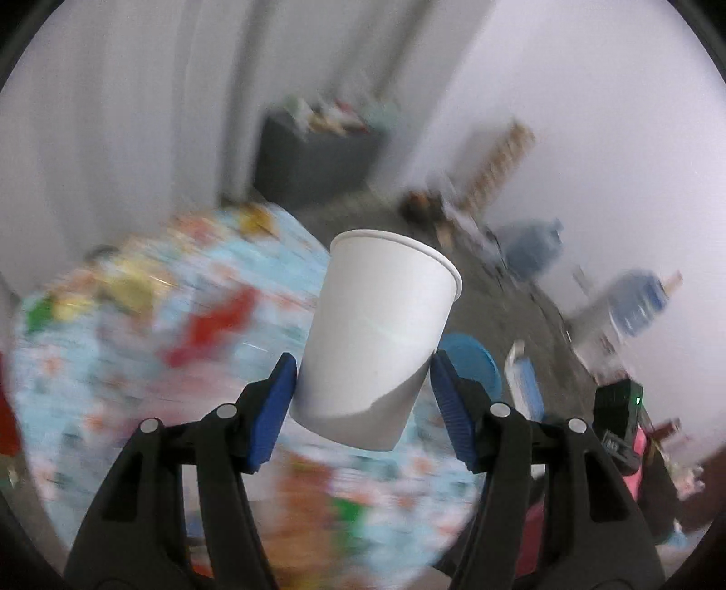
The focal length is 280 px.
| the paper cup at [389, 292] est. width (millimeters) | 46 |
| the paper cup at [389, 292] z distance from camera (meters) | 0.095 |
